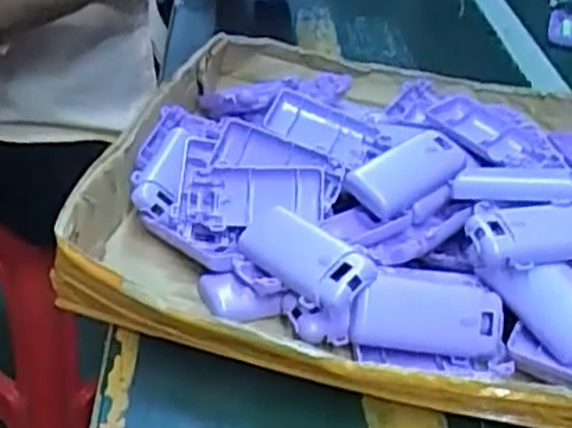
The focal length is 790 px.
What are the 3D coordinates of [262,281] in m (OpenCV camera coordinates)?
(-0.015, 0.043, 0.503)

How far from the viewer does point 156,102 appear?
665 millimetres

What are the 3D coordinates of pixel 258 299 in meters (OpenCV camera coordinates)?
(-0.018, 0.056, 0.515)

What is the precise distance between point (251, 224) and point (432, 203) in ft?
0.44

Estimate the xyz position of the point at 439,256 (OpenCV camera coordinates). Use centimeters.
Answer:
(10.5, 2.9, 54.3)

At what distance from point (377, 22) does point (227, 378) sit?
2.325ft

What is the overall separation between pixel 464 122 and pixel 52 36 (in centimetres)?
55.5

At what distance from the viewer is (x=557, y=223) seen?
502mm

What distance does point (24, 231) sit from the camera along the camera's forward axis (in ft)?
3.50

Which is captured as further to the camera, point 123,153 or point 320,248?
point 123,153

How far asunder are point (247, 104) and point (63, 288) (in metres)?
0.24

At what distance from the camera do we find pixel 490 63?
108.4 centimetres

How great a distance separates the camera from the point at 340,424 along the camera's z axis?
0.47 m

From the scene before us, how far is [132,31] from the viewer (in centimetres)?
103.7

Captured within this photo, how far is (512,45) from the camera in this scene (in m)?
1.08

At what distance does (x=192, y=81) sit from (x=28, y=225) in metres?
0.44

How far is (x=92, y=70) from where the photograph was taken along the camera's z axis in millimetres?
997

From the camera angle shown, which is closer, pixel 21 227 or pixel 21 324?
pixel 21 227

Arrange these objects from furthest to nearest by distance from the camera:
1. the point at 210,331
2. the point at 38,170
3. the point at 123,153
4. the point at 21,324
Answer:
the point at 21,324 → the point at 38,170 → the point at 123,153 → the point at 210,331

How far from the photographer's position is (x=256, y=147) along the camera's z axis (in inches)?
22.70

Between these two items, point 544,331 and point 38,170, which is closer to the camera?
point 544,331

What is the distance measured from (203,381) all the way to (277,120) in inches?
8.71

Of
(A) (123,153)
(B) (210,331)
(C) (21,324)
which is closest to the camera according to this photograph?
(B) (210,331)
